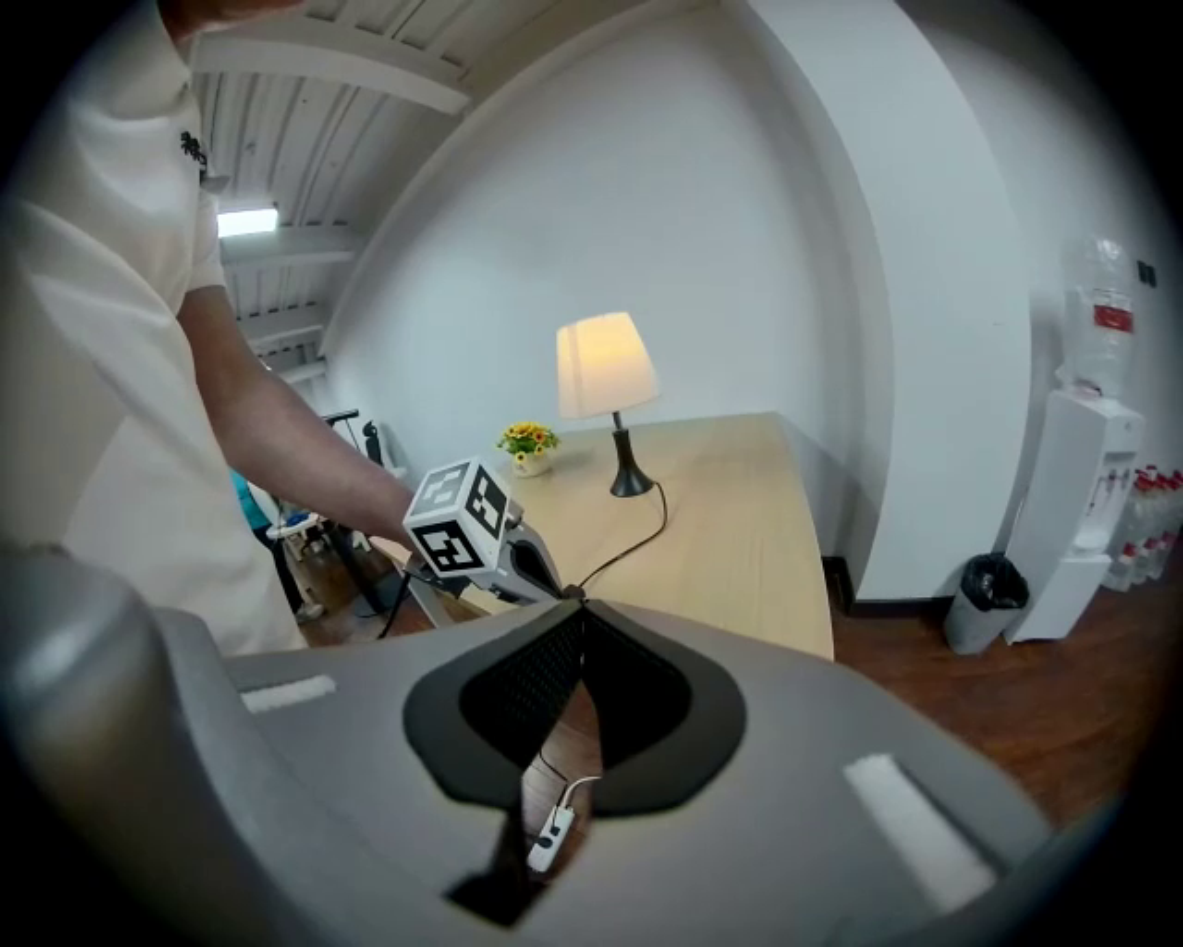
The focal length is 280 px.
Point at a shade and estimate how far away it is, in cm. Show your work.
Location: (605, 370)
Endpoints: (559, 375), (645, 354)
Span in pixels = √((645 - 559)² + (375 - 354)²) = 89 px
True span ≈ 15.6 cm
Distance from the camera = focal length · true span / span in pixels = 280 · 15.6 / 89 = 49.1 cm
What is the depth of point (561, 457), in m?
0.996
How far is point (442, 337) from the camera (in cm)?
152.4
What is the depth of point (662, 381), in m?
1.036
